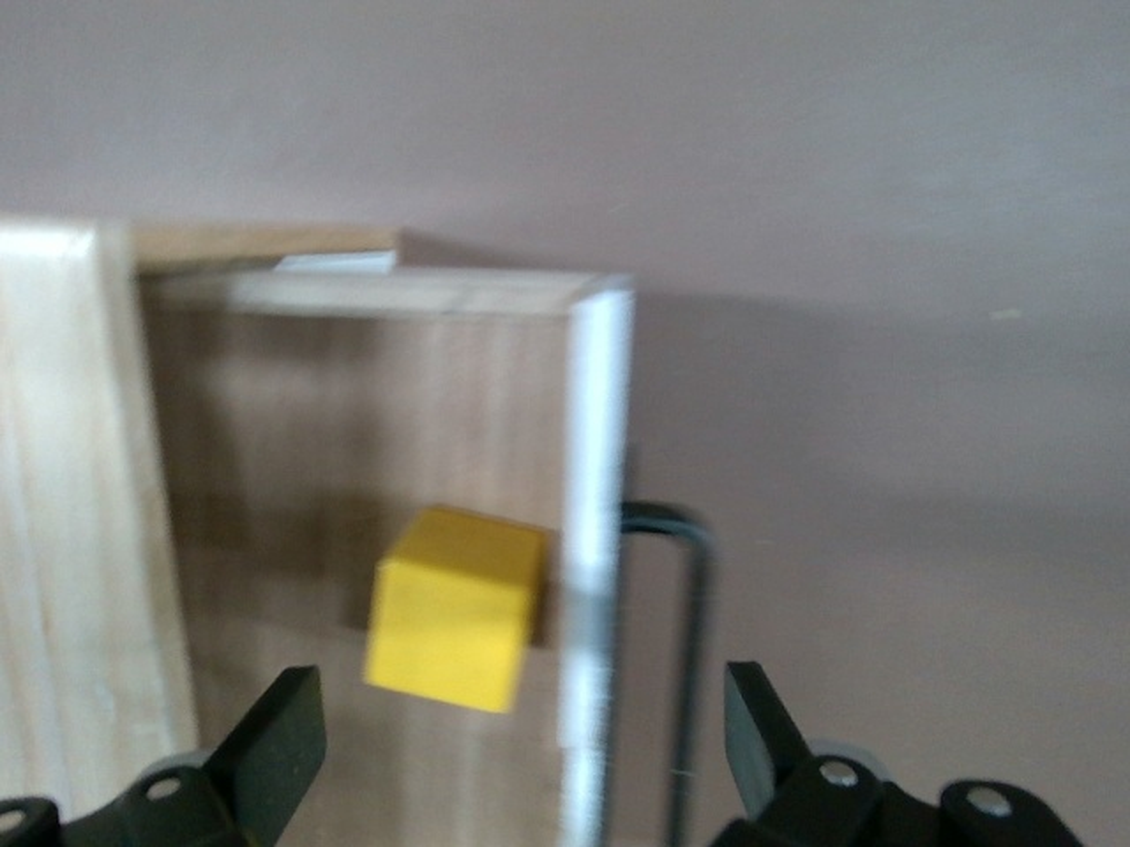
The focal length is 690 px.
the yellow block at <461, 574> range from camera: 20.4cm
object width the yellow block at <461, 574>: 4.9cm
